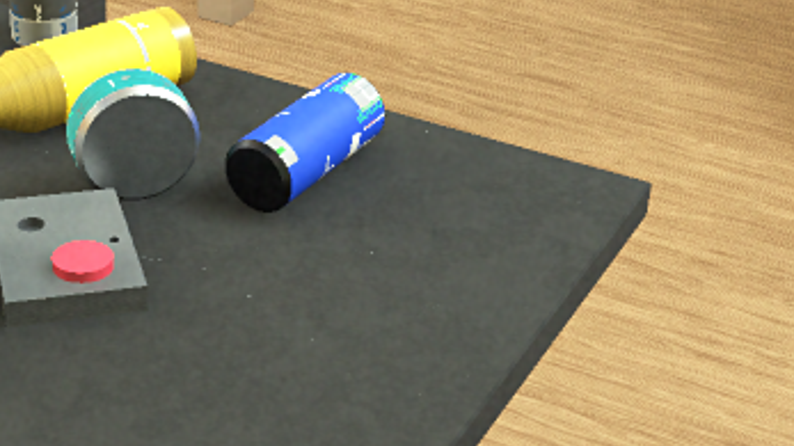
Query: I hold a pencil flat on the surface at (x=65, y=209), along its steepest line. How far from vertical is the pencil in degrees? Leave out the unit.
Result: 90
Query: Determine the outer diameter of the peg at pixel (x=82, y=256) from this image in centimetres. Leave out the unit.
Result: 3.7
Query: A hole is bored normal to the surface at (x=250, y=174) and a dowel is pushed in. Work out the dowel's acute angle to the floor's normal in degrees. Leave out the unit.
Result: 90
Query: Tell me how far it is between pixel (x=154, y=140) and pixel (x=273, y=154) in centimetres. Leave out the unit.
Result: 8.1
